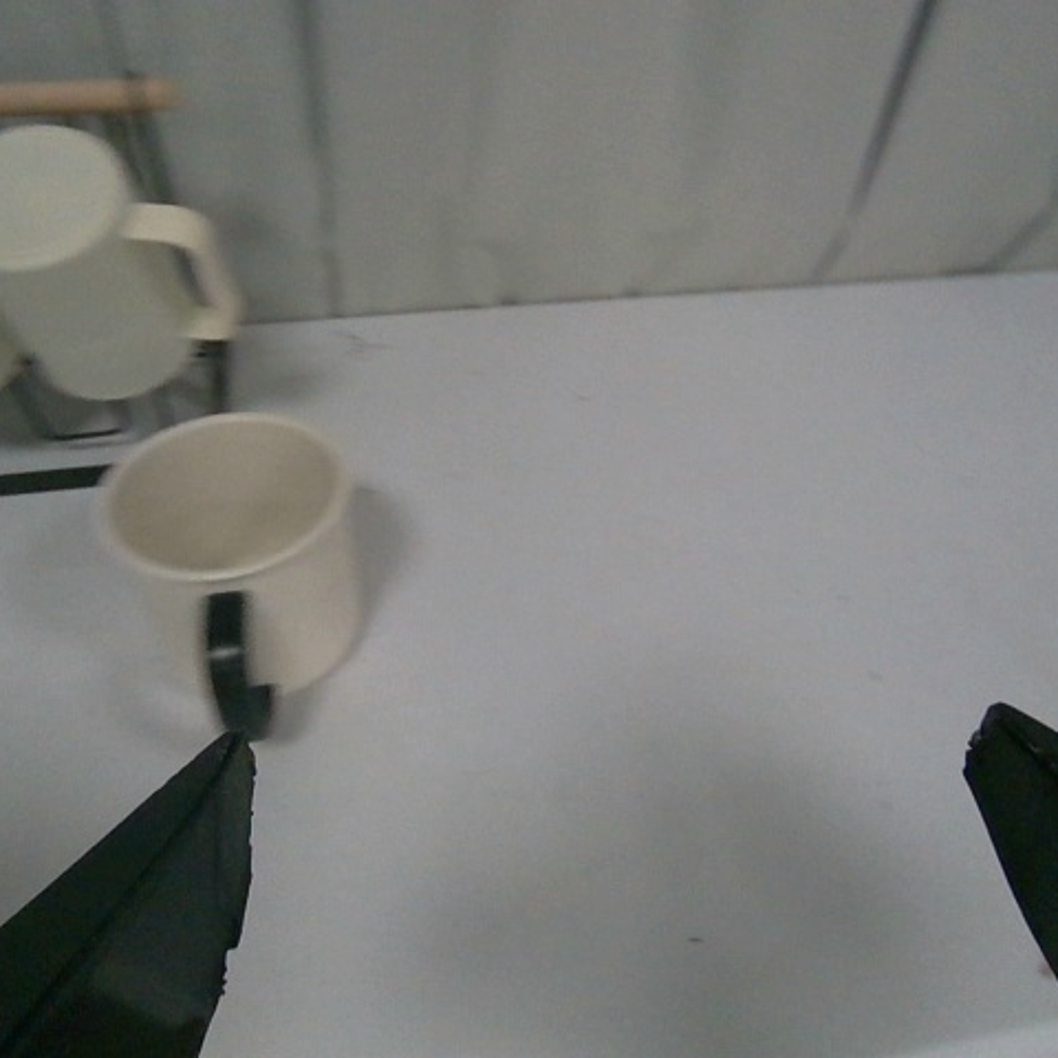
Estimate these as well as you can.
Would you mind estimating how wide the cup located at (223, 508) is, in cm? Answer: 8.2
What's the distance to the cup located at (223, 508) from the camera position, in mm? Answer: 395
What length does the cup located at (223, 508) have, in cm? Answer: 11.8
